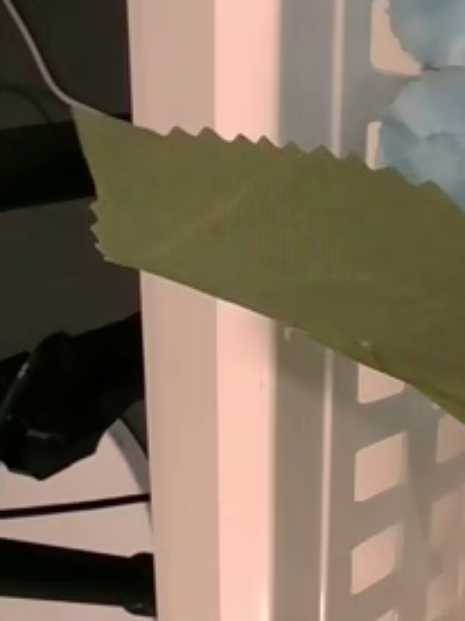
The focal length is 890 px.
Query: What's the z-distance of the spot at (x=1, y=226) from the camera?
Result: 147cm.
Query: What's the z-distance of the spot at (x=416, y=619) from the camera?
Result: 24cm.
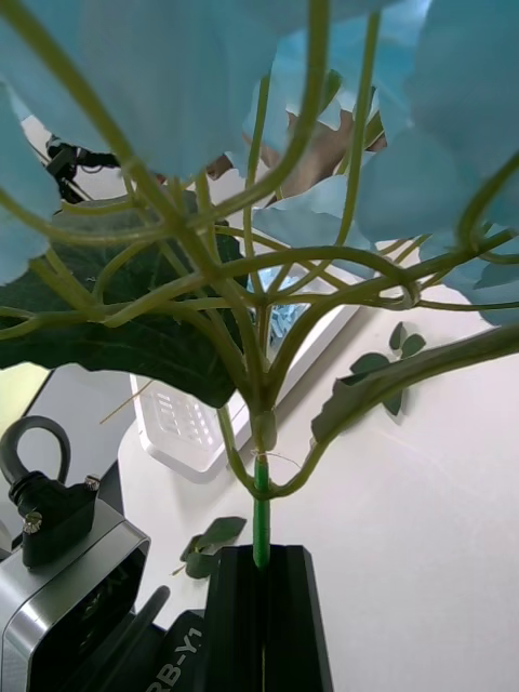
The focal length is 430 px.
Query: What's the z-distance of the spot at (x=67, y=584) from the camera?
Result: 12cm.
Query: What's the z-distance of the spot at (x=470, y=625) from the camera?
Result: 30cm.
